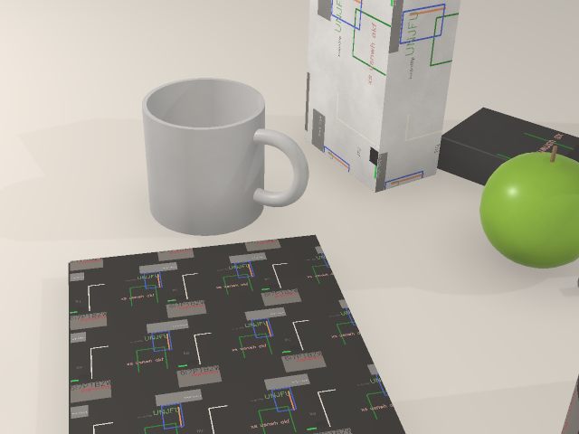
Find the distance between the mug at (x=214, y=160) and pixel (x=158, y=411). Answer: 18cm
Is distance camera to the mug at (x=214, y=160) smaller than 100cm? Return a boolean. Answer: true
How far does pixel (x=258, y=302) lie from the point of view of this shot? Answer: 46cm
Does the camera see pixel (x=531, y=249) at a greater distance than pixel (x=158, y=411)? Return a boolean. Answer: true
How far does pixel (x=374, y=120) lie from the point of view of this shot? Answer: 56cm
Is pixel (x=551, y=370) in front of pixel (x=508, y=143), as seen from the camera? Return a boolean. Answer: true
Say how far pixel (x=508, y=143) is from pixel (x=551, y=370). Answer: 21cm
